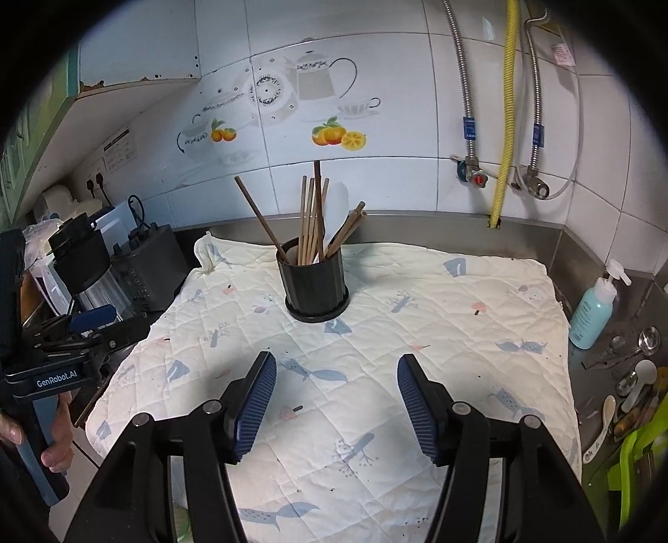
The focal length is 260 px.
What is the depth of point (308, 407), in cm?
30.1
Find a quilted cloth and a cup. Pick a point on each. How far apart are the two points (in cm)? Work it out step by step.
Quilted cloth: at (335, 466), depth ~ 23.5 cm
Cup: at (316, 291), depth ~ 39.0 cm
Offset in the image plane ~ 19.5 cm
Depth offset = 39.0 - 23.5 = 15.5 cm
Straight-line distance = sqrt(offset in the image plane**2 + depth offset**2) = sqrt(19.5**2 + 15.5**2) = 24.9 cm
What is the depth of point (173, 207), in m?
0.57
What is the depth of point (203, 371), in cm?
35.8
